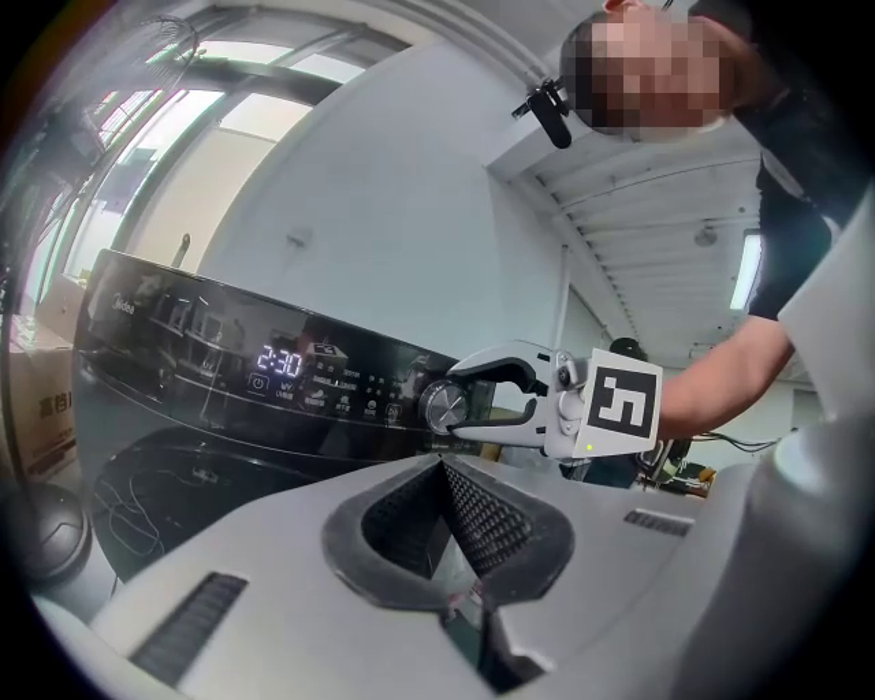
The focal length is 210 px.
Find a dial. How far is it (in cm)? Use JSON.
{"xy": [442, 402], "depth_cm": 22.2}
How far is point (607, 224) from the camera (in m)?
1.538
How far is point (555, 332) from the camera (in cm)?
176.4
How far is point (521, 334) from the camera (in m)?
1.516
